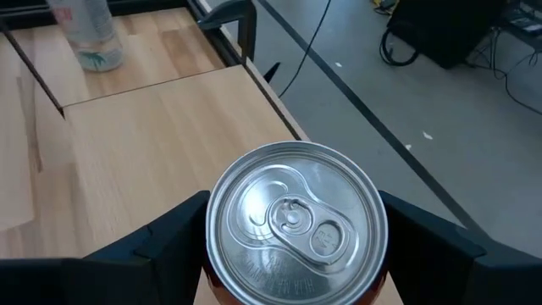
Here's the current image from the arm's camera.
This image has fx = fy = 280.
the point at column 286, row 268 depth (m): 0.077
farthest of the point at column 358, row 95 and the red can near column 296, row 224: point at column 358, row 95
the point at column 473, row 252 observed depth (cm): 6.1
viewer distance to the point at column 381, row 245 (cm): 7.9
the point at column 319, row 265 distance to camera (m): 0.077
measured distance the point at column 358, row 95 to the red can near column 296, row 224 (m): 1.773
